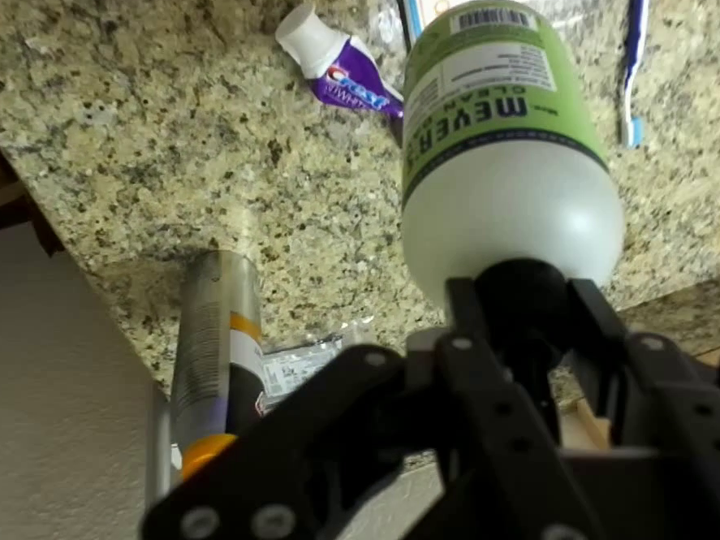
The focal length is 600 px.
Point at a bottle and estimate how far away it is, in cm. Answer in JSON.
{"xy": [503, 109], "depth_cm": 17.0}
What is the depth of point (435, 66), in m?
0.201
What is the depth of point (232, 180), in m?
0.413
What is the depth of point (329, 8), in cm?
36.9
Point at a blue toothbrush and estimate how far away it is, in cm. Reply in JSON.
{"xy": [634, 45], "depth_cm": 42.4}
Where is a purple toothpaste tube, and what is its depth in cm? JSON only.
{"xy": [357, 82], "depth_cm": 36.7}
